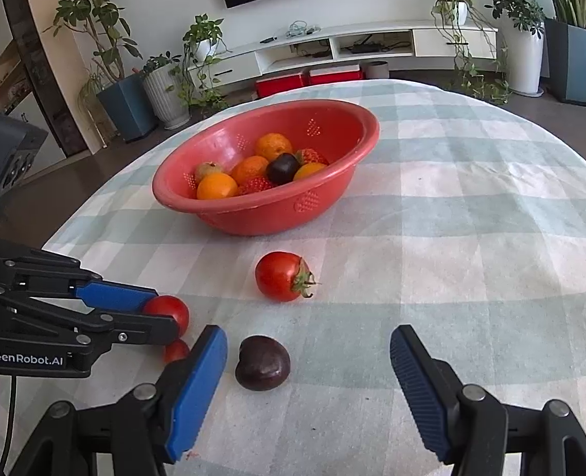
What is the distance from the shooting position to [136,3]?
173.7 cm

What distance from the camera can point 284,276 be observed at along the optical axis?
180 millimetres

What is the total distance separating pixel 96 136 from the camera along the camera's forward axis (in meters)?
2.509

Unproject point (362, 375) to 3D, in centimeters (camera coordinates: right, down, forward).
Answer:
(3.5, 6.9, 14.4)

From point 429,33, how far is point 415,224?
1.803m

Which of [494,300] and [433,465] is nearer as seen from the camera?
[433,465]

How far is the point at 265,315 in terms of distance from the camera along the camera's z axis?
190 millimetres

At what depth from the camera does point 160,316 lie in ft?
0.533

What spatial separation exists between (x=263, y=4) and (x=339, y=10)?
0.513m

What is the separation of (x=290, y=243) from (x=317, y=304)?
0.062 metres

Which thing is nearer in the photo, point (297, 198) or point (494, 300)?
point (494, 300)

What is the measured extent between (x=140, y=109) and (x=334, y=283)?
256.6 cm

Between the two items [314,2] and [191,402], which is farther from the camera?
[314,2]

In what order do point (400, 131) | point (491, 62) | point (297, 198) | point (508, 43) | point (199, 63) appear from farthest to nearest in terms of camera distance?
point (199, 63) > point (491, 62) > point (508, 43) > point (400, 131) > point (297, 198)

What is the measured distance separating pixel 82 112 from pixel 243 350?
317.0cm

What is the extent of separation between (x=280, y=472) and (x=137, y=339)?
98 millimetres

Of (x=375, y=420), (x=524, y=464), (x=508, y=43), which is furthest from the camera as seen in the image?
(x=508, y=43)

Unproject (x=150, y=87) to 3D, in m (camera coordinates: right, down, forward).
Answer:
(-1.062, -1.119, 1.975)

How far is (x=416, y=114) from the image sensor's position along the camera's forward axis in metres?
0.354

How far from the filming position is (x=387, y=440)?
4.57 inches

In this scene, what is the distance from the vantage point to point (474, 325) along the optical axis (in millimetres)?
146

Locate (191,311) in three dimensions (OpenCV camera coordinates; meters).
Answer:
(-0.071, 0.051, 0.207)

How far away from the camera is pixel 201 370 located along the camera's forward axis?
88 millimetres
